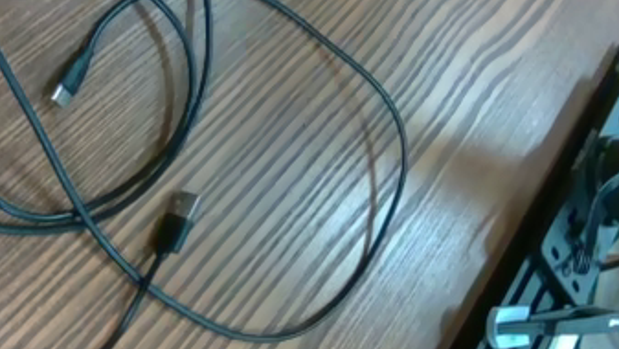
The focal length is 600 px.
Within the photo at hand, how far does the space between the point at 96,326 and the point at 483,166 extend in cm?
27.3

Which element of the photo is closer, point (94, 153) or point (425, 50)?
point (94, 153)

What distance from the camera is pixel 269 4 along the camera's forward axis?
31.7cm

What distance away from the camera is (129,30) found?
272mm

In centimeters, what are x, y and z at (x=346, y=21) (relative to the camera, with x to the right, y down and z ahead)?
(2.1, -8.8, 34.7)

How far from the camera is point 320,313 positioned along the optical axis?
0.325 m

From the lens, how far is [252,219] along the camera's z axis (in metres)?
0.303

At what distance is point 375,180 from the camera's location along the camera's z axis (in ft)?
1.158

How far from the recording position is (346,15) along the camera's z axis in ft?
1.138

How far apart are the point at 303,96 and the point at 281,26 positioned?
39 millimetres

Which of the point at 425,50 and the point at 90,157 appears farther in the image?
the point at 425,50

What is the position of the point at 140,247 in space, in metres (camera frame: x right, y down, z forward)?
(-0.077, 0.033, 0.268)

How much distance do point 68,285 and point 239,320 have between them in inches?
3.36

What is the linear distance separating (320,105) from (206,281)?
0.115 metres

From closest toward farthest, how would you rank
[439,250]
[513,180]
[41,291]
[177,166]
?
[41,291]
[177,166]
[439,250]
[513,180]

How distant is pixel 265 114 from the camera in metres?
0.311

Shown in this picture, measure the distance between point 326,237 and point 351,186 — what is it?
0.034 m

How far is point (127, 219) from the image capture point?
266 mm

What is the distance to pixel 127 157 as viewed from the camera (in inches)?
10.53

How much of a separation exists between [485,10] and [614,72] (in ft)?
0.530

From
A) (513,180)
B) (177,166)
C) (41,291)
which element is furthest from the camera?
(513,180)

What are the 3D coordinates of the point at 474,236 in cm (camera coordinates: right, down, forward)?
(11.2, 4.2, 40.3)
